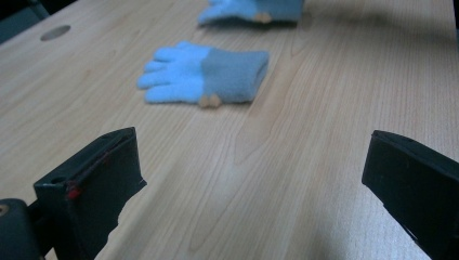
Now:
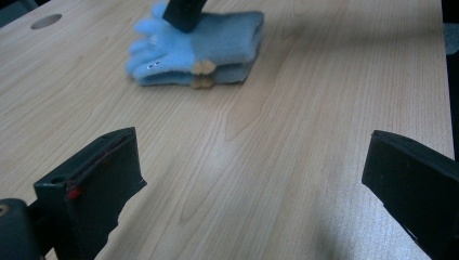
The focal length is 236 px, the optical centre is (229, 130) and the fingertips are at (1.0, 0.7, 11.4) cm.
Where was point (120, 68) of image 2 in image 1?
[128, 83]
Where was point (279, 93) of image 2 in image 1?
[289, 114]
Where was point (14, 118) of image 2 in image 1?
[24, 134]
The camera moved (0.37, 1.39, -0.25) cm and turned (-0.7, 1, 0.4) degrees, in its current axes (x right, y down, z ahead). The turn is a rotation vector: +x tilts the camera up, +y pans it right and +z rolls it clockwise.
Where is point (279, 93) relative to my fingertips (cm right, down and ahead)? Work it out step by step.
Match in image 1: (289, 114)
Lens distortion: small
Corrected for the turn = (289, 114) rotated by (0.7, -1, -0.4) degrees = (285, 111)
Disparity in y = 111 − 93 = 18 px
Pixels from centre = 111 − 130 = -19 px
Depth = (focal length × move down − pixels from centre × move ahead) / disparity = (236 × 1.39 − (-19) × (-0.25)) / 18 = (328.04 − 4.75) / 18 = 323.29 / 18 = 18.0 cm
Right of the camera = (x − centre x) × depth / focal length = (279 − 229) × 18.0 / 236 = 3.8 cm
Down from the camera = (y − centre y) × depth / focal length = (93 − 130) × 18.0 / 236 = -2.8 cm
From the fingertips = (right, down, depth) − fingertips = (3.8, -2.8, 18.0) − (1.0, 0.7, 11.4) = (2.8, -3.5, 6.6) cm
Is that point where the fingertips would close? no
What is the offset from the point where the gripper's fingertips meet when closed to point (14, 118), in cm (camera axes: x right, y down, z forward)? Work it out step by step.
Match in image 1: (24, 134)
Lens distortion: small
Corrected for the turn = (24, 134) rotated by (0.7, -1, -0.4) degrees = (17, 133)
Disparity in y = 133 − 118 = 15 px
Pixels from centre = 133 − 130 = 3 px
Depth = (focal length × move down − pixels from centre × move ahead) / disparity = (236 × 1.39 − 3 × (-0.25)) / 15 = (328.04 − (-0.75)) / 15 = 328.79 / 15 = 21.9 cm
Right of the camera ≈ -20.2 cm
Down from the camera ≈ -1.1 cm
From the fingertips = (right, down, depth) − fingertips = (-20.2, -1.1, 21.9) − (1.0, 0.7, 11.4) = (-21.2, -1.8, 10.5) cm
Is that point where the fingertips would close? no
